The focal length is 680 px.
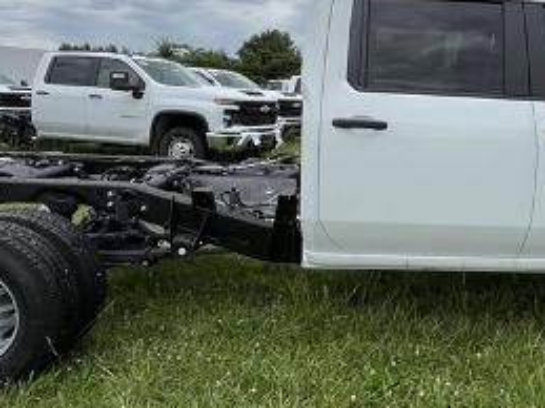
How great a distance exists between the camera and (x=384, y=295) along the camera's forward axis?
427 centimetres

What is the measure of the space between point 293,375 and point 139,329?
114cm

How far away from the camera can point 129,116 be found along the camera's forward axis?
11512 millimetres

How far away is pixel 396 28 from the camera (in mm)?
3342

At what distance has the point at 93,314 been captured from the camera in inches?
147

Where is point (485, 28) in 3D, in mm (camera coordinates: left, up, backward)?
(-1074, 897, -3261)

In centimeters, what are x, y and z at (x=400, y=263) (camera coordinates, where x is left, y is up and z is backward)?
(-65, -30, -340)

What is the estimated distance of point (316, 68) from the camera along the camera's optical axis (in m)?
3.35

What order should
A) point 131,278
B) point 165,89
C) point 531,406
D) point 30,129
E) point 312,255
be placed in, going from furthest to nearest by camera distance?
point 30,129, point 165,89, point 131,278, point 312,255, point 531,406

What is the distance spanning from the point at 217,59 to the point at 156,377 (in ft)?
175

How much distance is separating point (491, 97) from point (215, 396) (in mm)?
1877

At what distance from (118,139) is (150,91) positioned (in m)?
0.93

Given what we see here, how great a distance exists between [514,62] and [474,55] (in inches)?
8.1

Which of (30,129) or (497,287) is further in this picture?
(30,129)

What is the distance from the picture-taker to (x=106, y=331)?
4110 millimetres

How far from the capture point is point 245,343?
375cm

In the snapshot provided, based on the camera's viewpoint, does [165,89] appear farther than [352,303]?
Yes

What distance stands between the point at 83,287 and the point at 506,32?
2.42m

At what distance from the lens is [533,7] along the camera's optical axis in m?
3.22

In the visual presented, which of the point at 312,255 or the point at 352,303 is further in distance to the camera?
the point at 352,303

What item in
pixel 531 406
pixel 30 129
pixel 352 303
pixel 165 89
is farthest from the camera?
pixel 30 129

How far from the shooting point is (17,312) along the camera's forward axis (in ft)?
11.3

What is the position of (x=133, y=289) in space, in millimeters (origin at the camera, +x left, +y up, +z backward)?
(860, -543, -4852)
